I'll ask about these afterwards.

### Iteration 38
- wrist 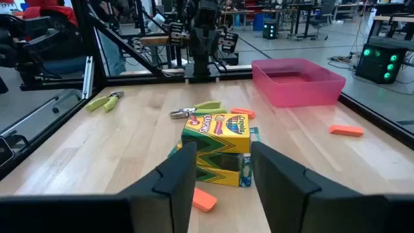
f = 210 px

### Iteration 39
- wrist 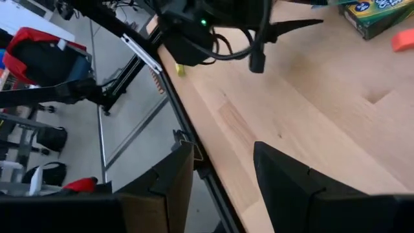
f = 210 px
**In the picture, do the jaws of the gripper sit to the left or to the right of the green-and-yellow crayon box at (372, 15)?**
Left

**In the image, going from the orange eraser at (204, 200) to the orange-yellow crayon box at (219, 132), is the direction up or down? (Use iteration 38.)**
Up

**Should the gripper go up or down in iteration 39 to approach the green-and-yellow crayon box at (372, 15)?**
Up

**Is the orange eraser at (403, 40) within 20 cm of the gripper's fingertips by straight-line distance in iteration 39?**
Nope

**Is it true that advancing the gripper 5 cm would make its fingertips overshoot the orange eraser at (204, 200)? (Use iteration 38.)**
Nope

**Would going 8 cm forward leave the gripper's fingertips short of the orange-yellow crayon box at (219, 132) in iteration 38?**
Yep

